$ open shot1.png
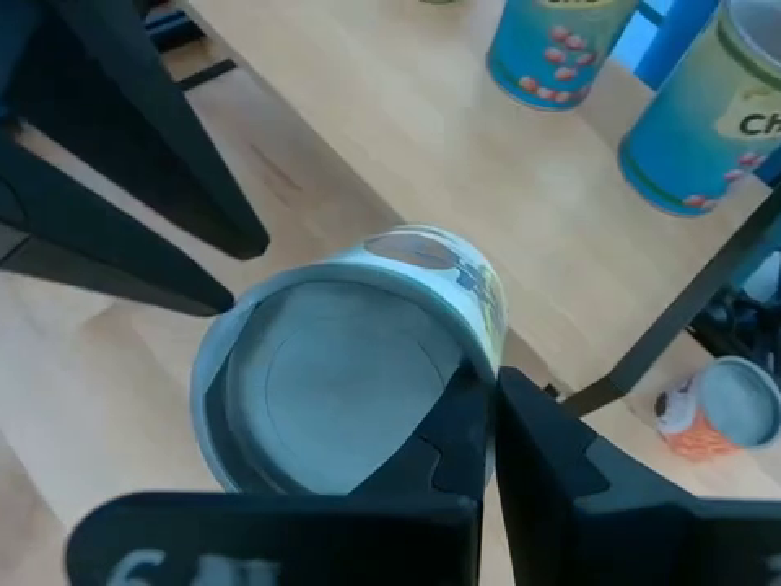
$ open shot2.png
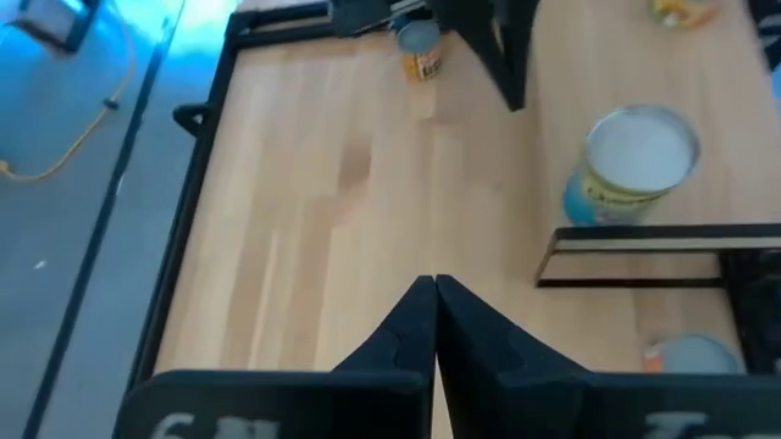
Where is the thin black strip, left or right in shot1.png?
left

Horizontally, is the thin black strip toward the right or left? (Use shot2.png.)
left

